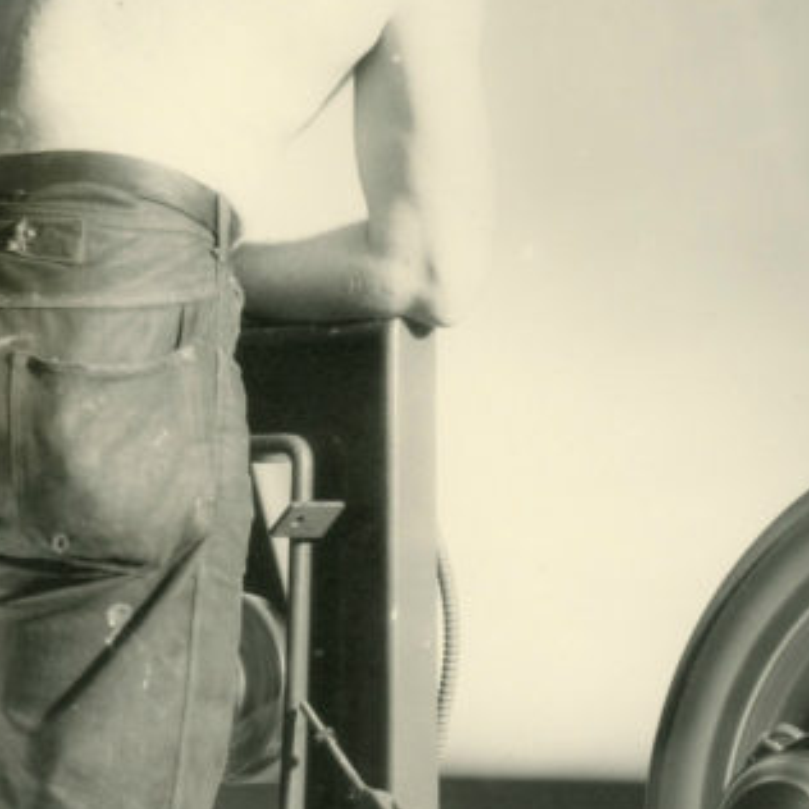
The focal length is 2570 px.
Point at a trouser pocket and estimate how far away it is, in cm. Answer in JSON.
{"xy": [113, 454], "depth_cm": 233.1}
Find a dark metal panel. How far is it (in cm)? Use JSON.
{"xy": [372, 533], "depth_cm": 267.5}
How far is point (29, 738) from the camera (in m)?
2.356
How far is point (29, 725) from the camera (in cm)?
235.4
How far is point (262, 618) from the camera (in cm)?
272.0
